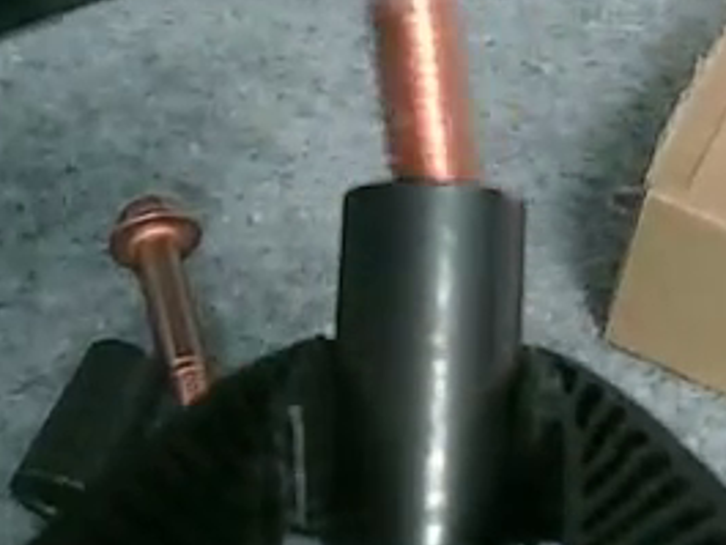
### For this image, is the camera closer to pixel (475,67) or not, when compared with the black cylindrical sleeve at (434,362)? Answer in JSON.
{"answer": false}

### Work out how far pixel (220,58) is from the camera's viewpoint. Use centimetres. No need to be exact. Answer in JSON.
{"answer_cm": 36}

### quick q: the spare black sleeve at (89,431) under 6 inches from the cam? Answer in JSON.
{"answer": false}

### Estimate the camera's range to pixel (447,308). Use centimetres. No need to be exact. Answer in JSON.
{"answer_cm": 11}

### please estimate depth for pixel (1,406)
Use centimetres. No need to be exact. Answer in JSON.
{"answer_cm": 27}

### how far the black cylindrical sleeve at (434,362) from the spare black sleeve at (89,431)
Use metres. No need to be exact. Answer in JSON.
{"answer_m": 0.16}

